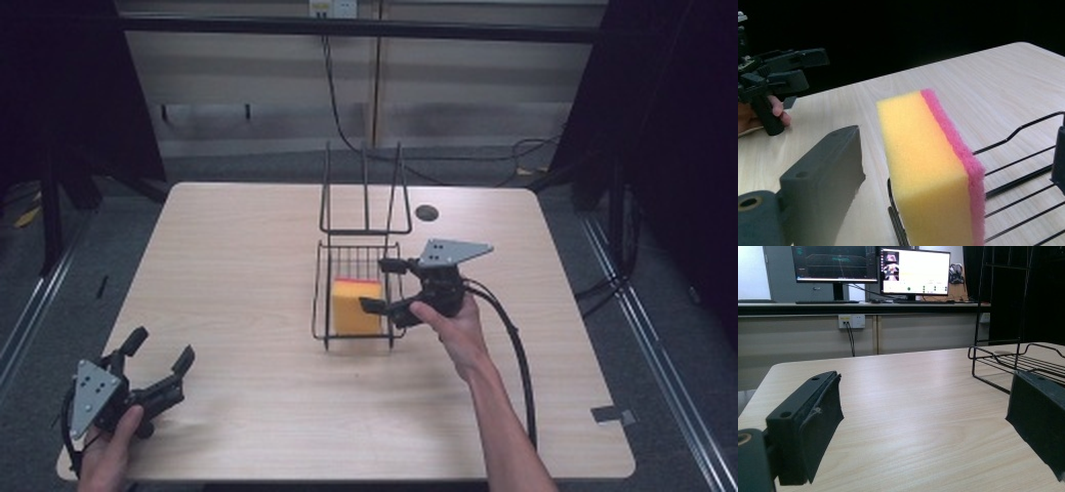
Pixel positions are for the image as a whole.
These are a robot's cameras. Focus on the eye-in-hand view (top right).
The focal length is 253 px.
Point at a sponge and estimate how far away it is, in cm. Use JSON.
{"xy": [927, 177], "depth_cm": 8.1}
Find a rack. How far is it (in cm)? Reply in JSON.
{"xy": [1037, 177], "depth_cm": 25.5}
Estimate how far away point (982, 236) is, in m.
0.092
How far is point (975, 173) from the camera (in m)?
0.081
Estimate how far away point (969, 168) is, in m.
0.082
